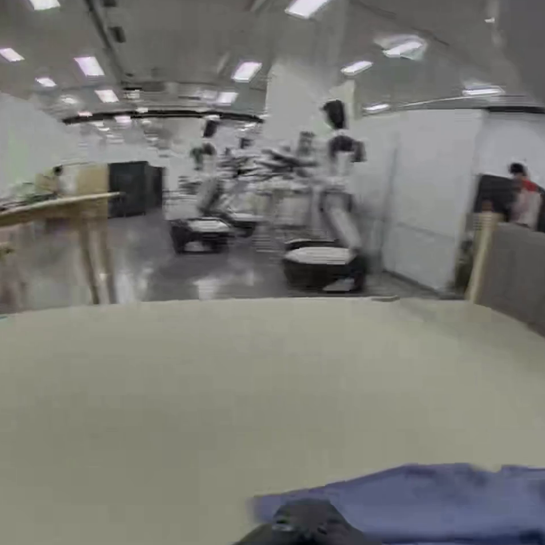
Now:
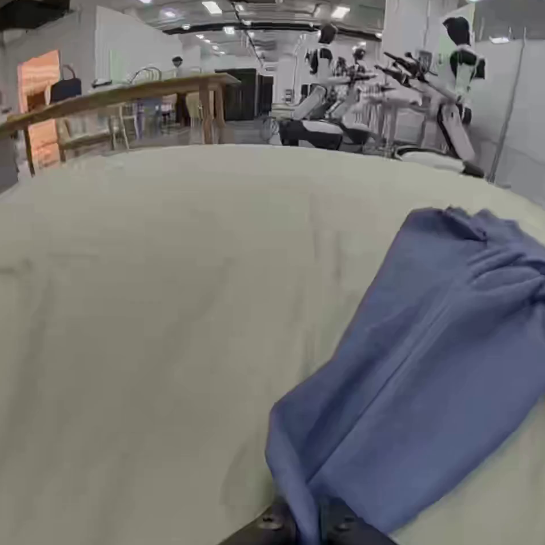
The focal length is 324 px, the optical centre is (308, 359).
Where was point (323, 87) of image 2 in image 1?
[210, 183]
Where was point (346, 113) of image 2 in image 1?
[234, 204]
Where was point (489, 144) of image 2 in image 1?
[373, 221]
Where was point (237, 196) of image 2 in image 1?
[83, 472]
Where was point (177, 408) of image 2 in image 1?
out of view
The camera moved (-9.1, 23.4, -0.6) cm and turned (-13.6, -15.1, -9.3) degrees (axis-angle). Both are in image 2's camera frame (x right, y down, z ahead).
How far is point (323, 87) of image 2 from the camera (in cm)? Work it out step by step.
In image 1: (210, 183)
Lens distortion: too large to triangulate
Depth ≈ 265.5 cm
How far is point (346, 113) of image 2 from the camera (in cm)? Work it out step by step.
In image 1: (234, 204)
Lens distortion: too large to triangulate
Depth ≈ 381.2 cm
